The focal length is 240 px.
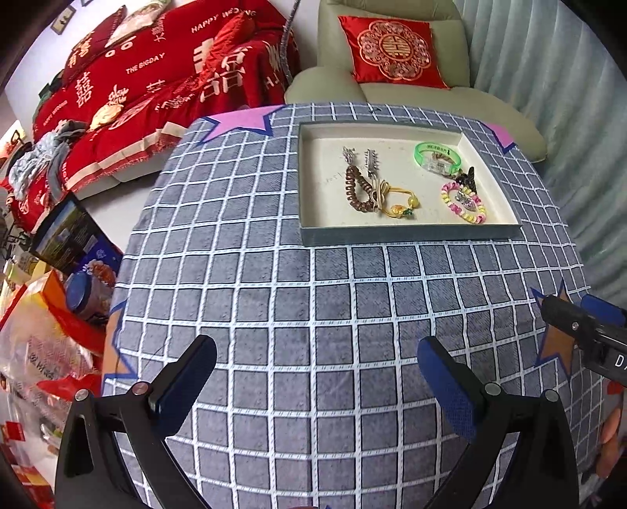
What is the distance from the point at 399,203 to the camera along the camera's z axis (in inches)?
11.04

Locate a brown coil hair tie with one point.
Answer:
(359, 188)

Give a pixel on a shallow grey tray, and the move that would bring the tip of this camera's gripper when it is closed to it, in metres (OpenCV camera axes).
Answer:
(412,233), offset (0.102, -0.071, 0.111)

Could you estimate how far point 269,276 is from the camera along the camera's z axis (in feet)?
0.807

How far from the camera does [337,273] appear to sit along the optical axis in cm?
24.5

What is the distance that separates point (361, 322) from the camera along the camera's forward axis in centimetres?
22.0

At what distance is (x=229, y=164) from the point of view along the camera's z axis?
1.101 feet

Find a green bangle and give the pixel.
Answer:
[437,156]

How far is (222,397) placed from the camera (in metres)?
0.192

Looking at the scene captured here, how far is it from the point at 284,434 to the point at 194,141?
1.594 feet

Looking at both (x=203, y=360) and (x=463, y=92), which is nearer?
(x=203, y=360)

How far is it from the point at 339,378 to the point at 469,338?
13.9cm

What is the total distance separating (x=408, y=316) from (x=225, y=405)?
19.6 centimetres

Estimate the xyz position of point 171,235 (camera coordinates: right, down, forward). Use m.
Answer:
(-0.192, -0.044, 0.278)

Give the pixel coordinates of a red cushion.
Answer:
(394, 53)

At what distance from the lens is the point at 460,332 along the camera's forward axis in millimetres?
209

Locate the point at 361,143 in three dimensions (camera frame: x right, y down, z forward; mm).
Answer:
(71, -196, 340)

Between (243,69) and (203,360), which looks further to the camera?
(243,69)

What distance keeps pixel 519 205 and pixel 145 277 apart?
566 mm

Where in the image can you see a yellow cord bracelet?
(399, 204)

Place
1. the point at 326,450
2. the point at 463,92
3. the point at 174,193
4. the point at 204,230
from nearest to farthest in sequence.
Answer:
the point at 326,450, the point at 204,230, the point at 174,193, the point at 463,92

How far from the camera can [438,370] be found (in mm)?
84
